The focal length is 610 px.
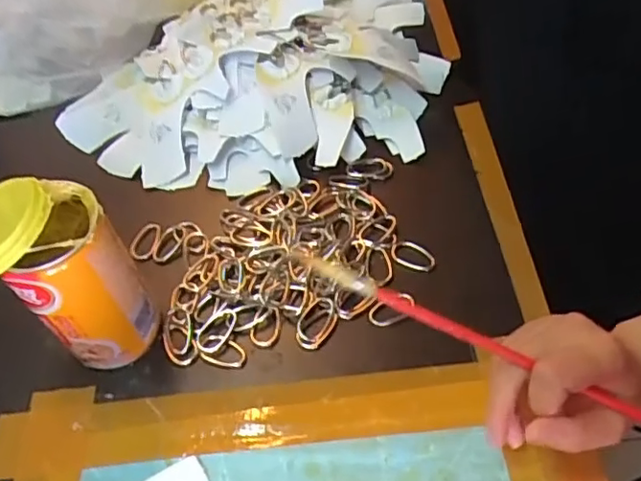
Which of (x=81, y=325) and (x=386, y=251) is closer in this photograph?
(x=81, y=325)

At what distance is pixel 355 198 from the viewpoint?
0.475 metres

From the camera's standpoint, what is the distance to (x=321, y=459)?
1.188 ft

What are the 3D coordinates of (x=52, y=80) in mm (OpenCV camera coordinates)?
(-253, -151, 578)

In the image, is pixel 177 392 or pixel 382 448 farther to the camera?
pixel 177 392

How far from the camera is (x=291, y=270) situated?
0.435 meters

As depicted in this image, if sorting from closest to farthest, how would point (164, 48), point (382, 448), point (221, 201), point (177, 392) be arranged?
point (382, 448) < point (177, 392) < point (221, 201) < point (164, 48)

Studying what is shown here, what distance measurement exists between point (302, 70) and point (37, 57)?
26.9 cm

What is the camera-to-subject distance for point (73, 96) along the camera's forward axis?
0.583m

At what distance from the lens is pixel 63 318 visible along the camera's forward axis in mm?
357

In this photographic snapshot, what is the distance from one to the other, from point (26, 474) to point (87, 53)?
38.8 cm

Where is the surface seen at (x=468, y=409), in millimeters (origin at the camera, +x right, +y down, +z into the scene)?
(91, 104, 372)

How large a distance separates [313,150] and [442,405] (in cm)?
23.4

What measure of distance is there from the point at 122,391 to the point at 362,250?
0.191m

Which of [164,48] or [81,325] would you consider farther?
[164,48]

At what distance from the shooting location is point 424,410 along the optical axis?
0.374 m

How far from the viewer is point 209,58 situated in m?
0.501

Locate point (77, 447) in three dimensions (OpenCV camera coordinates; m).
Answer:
(-0.152, 0.129, 0.382)

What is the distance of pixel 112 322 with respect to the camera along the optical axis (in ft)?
1.234

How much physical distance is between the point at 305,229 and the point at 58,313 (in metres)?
0.183

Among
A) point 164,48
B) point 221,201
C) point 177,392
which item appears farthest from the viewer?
point 164,48

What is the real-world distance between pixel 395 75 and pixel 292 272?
20.4cm

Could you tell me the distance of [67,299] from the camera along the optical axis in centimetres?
34.6
